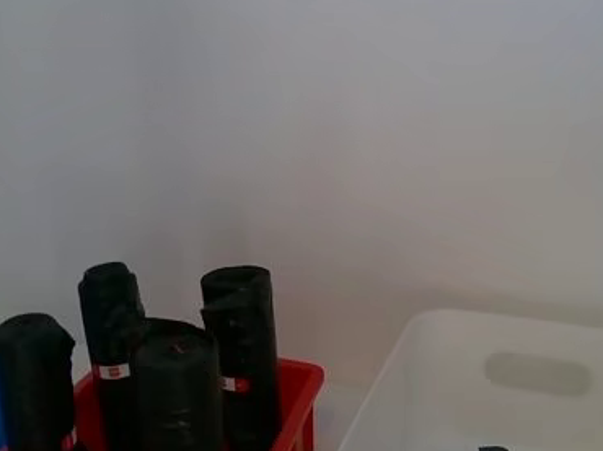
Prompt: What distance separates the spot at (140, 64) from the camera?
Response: 0.577 metres

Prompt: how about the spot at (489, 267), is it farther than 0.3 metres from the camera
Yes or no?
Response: yes

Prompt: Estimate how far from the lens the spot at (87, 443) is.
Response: 0.477 metres

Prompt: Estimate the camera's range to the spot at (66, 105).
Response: 0.611 metres

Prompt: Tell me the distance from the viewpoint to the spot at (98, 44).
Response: 0.583 metres

